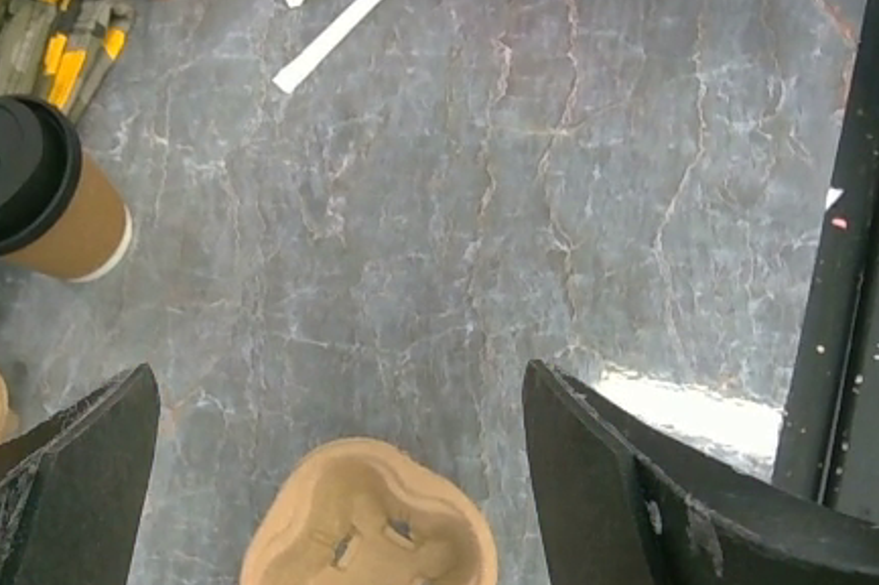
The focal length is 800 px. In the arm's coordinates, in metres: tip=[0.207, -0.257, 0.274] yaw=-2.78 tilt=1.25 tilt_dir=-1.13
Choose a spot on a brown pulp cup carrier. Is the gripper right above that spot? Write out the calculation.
Brown pulp cup carrier: at (368, 577)
Going straight down, the gripper lands at: (468, 501)
Error right in the picture: about -0.054 m
Error up in the picture: about -0.031 m
Picture right, in the arm's axes = (cos(yaw), sin(yaw)) = (cos(-2.78), sin(-2.78)) = (-0.935, -0.354)
Picture up, in the arm's axes = (-sin(yaw), cos(yaw)) = (0.354, -0.935)
Move = error right * picture right + error up * picture up = -0.054 * (-0.935, -0.354) + (-0.031) * (0.354, -0.935) = (0.040, 0.048) m
Target = tip + move = (0.207, -0.257) + (0.040, 0.048) = (0.247, -0.209) m
Distance to move = sqrt(0.040^2 + 0.048^2) = 0.062 m
Lined up (within 0.02 m)? 0.062 >= 0.02, so no
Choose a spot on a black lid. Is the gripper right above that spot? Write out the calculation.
Black lid: at (3, 161)
Going straight down, the gripper lands at: (468, 501)
Error right in the picture: about -0.209 m
Error up in the picture: about 0.162 m
Picture right, in the arm's axes = (cos(yaw), sin(yaw)) = (cos(-2.78), sin(-2.78)) = (-0.935, -0.354)
Picture up, in the arm's axes = (-sin(yaw), cos(yaw)) = (0.354, -0.935)
Move = error right * picture right + error up * picture up = -0.209 * (-0.935, -0.354) + 0.162 * (0.354, -0.935) = (0.253, -0.077) m
Target = tip + move = (0.207, -0.257) + (0.253, -0.077) = (0.460, -0.334) m
Distance to move = sqrt(0.253^2 + (-0.077)^2) = 0.264 m
Lined up (within 0.02 m)? 0.264 >= 0.02, so no
